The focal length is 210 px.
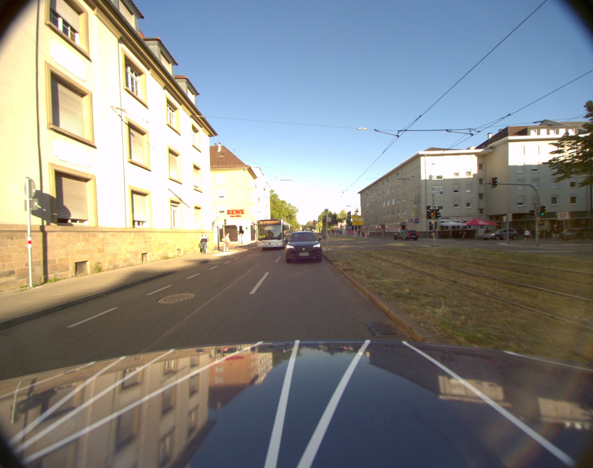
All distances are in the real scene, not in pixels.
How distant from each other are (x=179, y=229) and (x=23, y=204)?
8.53 m

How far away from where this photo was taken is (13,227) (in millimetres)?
6046

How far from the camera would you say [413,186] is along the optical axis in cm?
3919

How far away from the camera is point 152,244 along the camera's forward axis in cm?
1171

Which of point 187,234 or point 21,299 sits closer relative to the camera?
point 21,299

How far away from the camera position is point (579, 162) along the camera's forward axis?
8.16 metres

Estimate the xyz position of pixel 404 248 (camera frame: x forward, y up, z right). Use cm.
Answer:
(1531, -87, 788)

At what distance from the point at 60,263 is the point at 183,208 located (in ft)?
28.0

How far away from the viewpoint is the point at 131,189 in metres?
10.4

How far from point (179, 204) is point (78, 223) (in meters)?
6.82

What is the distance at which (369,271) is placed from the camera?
7.19 metres

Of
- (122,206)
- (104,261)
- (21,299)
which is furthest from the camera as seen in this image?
(122,206)

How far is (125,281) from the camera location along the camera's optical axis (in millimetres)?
7677

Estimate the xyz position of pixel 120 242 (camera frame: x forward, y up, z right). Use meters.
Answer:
(9.63, -0.26, -8.17)

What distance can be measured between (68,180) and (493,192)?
5126 centimetres

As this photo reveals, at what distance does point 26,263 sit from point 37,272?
1.39ft

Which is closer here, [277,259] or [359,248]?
[277,259]

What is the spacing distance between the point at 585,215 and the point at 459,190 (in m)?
17.7

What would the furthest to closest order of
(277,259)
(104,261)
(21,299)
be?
(277,259)
(104,261)
(21,299)

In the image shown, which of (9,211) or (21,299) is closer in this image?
(21,299)

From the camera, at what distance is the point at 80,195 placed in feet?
26.8

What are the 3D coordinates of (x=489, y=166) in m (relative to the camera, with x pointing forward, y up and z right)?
(36.42, 12.24, 33.64)

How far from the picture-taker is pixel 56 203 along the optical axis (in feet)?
24.2
